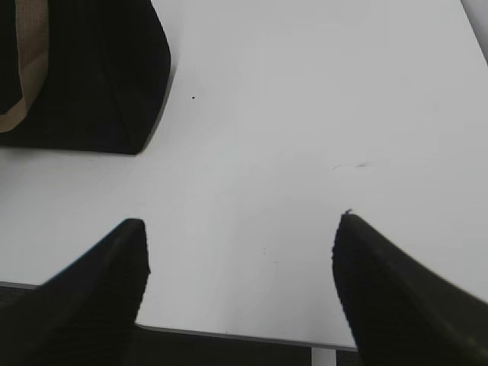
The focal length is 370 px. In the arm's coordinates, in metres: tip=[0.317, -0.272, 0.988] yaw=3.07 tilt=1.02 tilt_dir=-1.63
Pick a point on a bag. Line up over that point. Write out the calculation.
Bag: at (91, 77)
Going straight down, the gripper lands at: (244, 354)
Gap right in the image: about -0.138 m
Gap up in the image: about 0.221 m
Image right, in the arm's axes = (cos(yaw), sin(yaw)) = (cos(3.07), sin(3.07)) = (-0.997, 0.072)
Image up, in the arm's axes = (-sin(yaw), cos(yaw)) = (-0.072, -0.997)
Move = gap right * image right + gap up * image up = -0.138 * (-0.997, 0.072) + 0.221 * (-0.072, -0.997) = (0.122, -0.230) m
Goal = tip + move = (0.317, -0.272) + (0.122, -0.230) = (0.439, -0.502) m
Distance to move = sqrt(0.122^2 + (-0.230)^2) = 0.260 m
Lined up already (within 0.02 m)? 0.260 >= 0.02, so no
